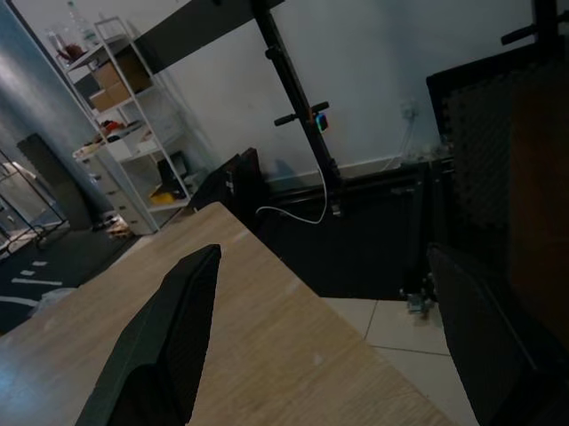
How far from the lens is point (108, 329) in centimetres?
45.6

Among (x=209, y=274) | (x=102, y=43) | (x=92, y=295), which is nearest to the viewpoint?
(x=209, y=274)

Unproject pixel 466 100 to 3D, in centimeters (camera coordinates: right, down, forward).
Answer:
(59.1, -34.7, 117.5)

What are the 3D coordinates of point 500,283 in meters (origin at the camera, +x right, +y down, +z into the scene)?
(0.048, 0.017, 0.080)

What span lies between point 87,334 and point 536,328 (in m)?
0.53

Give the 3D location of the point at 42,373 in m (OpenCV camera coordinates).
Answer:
(-0.301, 0.206, 0.443)

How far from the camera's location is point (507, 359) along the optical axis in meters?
0.07

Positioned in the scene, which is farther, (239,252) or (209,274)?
(239,252)

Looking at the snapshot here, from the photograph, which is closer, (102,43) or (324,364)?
(324,364)

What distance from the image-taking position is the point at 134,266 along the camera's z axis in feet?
1.87

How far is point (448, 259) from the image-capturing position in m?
0.09

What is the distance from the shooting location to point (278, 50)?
1.26 meters

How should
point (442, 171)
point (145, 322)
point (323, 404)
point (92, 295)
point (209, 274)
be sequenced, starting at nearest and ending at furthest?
point (145, 322) < point (209, 274) < point (323, 404) < point (92, 295) < point (442, 171)

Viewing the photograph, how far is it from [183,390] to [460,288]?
6.8 centimetres

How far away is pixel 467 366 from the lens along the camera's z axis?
0.09 meters

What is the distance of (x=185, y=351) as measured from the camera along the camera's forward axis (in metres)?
0.08

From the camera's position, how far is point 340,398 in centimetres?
23.6

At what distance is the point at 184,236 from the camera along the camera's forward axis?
1.889 ft

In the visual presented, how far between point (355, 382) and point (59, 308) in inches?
21.05

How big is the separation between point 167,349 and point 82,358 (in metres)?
0.45

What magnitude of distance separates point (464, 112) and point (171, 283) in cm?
129.7

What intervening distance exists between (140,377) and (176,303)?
1.7 centimetres

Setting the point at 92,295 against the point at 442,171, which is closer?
the point at 92,295
